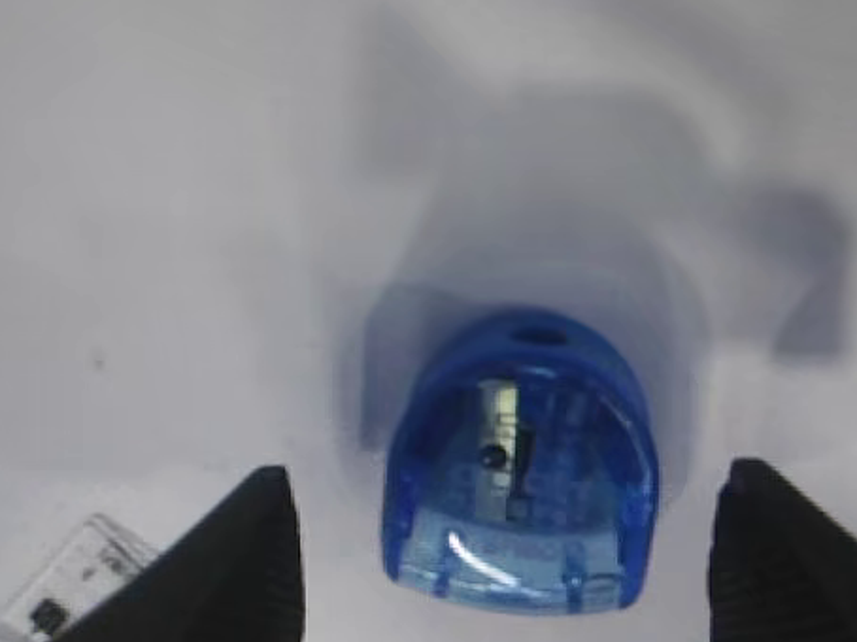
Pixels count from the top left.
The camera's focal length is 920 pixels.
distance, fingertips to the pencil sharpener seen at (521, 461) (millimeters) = 4
